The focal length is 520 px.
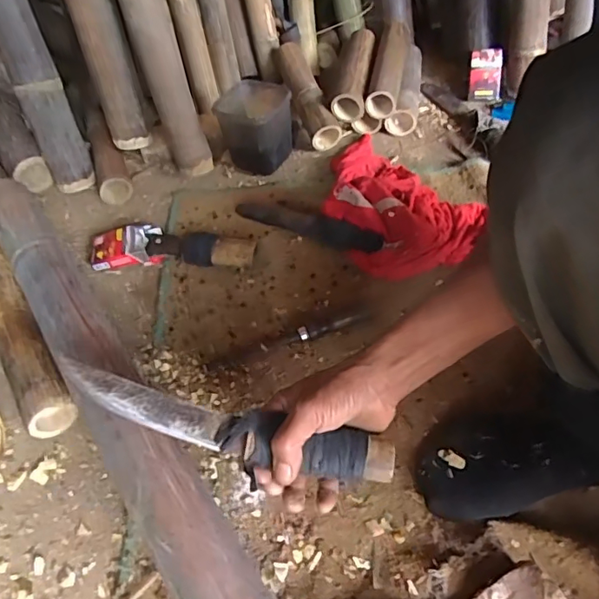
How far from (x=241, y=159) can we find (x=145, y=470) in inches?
23.13

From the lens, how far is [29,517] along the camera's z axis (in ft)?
1.91

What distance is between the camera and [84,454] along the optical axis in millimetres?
623

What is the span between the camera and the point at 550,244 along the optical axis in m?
0.25

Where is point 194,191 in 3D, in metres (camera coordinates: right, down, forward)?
(-0.183, -0.192, 0.903)

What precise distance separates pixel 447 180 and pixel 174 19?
580mm

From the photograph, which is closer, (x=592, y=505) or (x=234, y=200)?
(x=592, y=505)

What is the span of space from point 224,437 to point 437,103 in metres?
0.82

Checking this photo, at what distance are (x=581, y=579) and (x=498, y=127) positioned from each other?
698 millimetres

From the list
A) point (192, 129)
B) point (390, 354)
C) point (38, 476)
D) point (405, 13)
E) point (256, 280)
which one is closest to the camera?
point (390, 354)

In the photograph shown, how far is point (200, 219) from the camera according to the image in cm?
85.3

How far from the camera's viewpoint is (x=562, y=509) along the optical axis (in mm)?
524

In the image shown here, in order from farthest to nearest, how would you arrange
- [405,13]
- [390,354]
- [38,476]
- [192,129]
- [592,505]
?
1. [405,13]
2. [192,129]
3. [38,476]
4. [592,505]
5. [390,354]

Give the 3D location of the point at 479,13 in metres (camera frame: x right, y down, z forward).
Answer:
(0.339, -0.538, 0.933)

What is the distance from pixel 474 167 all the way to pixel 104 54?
2.058ft

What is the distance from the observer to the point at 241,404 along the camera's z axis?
2.100 ft

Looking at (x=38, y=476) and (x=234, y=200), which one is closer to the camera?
(x=38, y=476)

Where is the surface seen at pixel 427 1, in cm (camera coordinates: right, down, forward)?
(27.1, -63.2, 105.1)

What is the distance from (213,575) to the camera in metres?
0.42

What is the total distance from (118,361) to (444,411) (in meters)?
0.37

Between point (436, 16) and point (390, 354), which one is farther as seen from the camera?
point (436, 16)

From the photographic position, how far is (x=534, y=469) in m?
0.50

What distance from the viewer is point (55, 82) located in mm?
804
